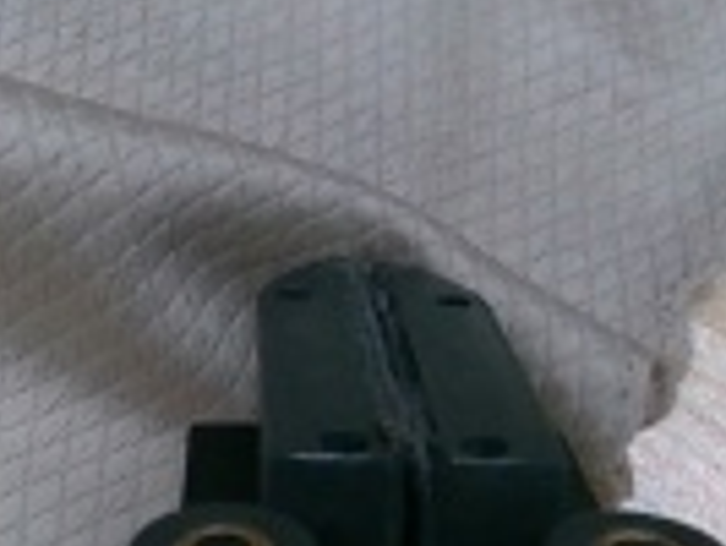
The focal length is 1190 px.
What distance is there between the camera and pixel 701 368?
0.393ft

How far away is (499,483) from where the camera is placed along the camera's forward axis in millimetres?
76

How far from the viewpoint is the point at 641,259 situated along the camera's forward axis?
0.124 m

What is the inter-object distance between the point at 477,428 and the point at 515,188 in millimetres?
50

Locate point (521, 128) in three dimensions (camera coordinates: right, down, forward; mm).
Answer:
(16, -15, 128)

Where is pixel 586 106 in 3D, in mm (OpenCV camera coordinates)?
(24, -18, 130)

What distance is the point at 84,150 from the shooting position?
9.7 cm

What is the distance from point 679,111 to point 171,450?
0.226ft

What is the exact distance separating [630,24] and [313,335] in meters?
0.064

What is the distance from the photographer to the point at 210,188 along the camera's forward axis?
0.325 ft

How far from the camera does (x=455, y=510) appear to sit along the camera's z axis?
2.99 inches

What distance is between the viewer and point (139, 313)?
0.318ft

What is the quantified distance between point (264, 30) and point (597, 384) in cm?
5.6

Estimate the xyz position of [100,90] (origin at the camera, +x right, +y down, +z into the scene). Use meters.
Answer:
(-0.028, -0.019, 0.124)

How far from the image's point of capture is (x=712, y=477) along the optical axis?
0.115 m

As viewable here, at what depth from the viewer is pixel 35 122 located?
98mm

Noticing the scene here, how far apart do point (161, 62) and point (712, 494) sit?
0.071 meters
